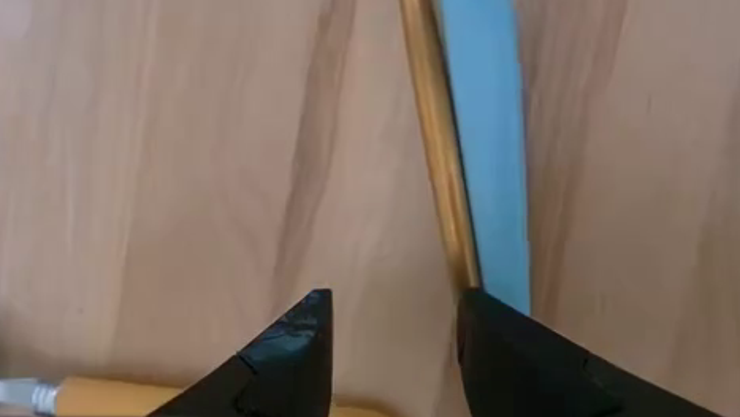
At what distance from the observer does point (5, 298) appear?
14.6 centimetres

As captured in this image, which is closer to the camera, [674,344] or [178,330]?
[674,344]

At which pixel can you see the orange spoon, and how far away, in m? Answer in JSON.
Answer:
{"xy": [67, 397], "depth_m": 0.126}

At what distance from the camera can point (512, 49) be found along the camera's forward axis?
0.357 feet

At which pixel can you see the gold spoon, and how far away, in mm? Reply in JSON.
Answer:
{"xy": [433, 126], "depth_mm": 114}

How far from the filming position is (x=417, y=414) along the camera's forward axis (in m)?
0.118

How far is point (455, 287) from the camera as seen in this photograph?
0.113 m

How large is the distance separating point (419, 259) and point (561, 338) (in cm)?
4.3

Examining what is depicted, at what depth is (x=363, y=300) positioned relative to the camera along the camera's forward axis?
0.399 feet

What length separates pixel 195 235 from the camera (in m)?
0.132

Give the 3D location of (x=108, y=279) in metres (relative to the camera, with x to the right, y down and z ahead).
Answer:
(-0.073, 0.020, 0.138)

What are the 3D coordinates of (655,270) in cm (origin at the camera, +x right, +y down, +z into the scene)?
(5.9, 1.3, 10.9)

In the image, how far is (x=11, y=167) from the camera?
14.7cm

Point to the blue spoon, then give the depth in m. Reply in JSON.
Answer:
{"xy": [487, 126], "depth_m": 0.109}

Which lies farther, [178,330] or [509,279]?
[178,330]

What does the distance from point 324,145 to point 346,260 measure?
0.029 metres

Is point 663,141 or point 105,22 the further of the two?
point 105,22

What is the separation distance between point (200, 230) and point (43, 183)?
54 millimetres

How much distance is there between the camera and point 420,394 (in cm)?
11.8

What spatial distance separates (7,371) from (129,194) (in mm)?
68
